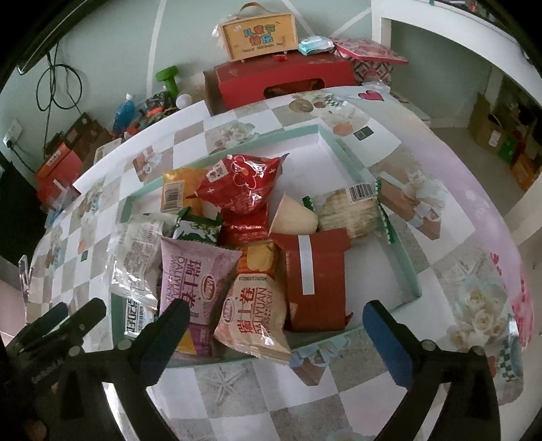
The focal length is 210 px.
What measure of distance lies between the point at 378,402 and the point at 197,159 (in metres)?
0.373

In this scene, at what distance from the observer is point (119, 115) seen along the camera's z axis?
425mm

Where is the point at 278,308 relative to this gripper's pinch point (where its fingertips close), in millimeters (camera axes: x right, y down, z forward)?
(2, 10, 7)

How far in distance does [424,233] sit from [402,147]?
10.6 centimetres

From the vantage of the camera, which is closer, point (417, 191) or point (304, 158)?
point (417, 191)

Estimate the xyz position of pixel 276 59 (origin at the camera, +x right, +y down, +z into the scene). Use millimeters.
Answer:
(7, -467, 393)

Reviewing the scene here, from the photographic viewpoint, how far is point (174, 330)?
0.281ft

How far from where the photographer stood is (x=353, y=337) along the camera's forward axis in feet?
0.493

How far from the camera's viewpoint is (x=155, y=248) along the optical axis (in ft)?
0.524

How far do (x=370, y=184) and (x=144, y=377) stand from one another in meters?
0.202

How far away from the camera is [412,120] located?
0.259 metres

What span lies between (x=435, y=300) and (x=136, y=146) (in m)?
0.550

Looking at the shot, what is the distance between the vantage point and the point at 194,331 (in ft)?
0.446

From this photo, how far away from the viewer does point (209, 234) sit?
0.176m

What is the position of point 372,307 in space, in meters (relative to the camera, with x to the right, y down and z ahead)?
(0.049, 0.034, 0.092)

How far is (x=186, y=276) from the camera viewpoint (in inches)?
5.41

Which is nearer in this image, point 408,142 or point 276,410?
point 276,410

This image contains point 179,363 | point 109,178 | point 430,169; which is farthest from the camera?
point 109,178

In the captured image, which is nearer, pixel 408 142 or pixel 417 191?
pixel 417 191

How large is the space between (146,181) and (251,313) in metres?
0.299

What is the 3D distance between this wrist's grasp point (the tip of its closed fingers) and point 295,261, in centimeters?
2.8

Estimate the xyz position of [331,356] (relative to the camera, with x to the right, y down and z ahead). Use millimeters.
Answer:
(47, 95, 148)

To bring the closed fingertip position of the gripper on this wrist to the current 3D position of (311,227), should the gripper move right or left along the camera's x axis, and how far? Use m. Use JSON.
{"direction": "right", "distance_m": 0.031}

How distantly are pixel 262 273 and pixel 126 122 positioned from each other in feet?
2.218

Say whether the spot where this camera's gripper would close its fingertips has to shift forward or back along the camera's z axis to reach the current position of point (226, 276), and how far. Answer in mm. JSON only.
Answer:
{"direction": "forward", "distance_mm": 22}

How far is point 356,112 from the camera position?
9.97 inches

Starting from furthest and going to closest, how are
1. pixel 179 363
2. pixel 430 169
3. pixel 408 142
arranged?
pixel 408 142, pixel 430 169, pixel 179 363
